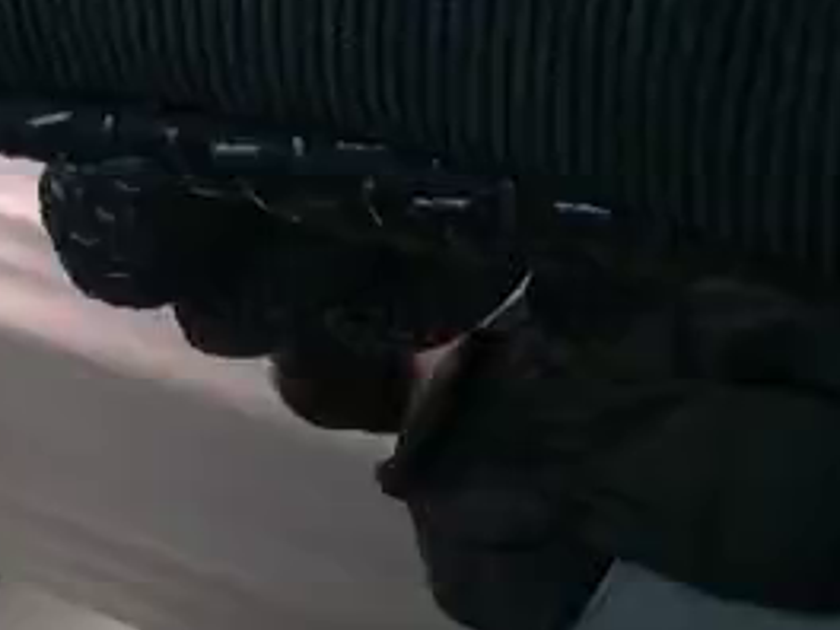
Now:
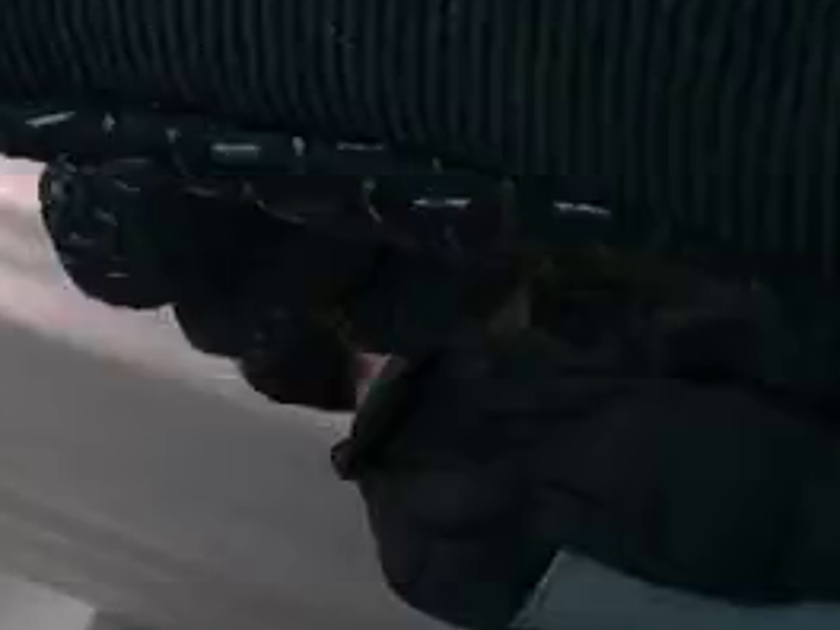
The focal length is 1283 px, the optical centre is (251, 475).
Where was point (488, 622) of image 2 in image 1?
out of view
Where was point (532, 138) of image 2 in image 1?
on the gripper
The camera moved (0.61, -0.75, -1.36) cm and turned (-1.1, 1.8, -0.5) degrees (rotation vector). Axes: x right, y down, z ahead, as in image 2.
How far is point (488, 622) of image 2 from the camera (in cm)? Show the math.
Match in image 1: out of view, so can't triangulate
Depth ≈ 118.2 cm
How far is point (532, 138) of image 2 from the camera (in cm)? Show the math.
Match in image 1: it moves with the camera, so can't triangulate
Depth ≈ 6.2 cm
